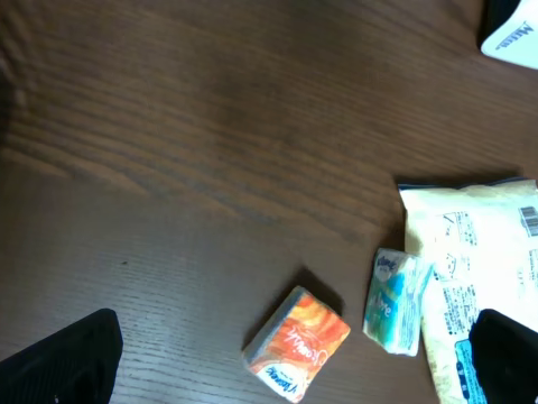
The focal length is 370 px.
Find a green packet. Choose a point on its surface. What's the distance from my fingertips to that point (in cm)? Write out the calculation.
Where the fingertips would meet: at (289, 331), depth ≈ 9.5 cm
Green packet: at (400, 269), depth ≈ 27.2 cm
Forward = object depth − fingertip depth = 27.2 − 9.5 = 17.7 cm
Right of the fingertips ≈ 8.1 cm
Down from the fingertips ≈ 1.6 cm
Total distance = √(forward² + right² + down²) = √(17.7² + 8.1² + 1.6²) = 19.5 cm
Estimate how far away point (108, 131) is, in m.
0.28
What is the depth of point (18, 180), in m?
0.27
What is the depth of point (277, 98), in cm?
30.4
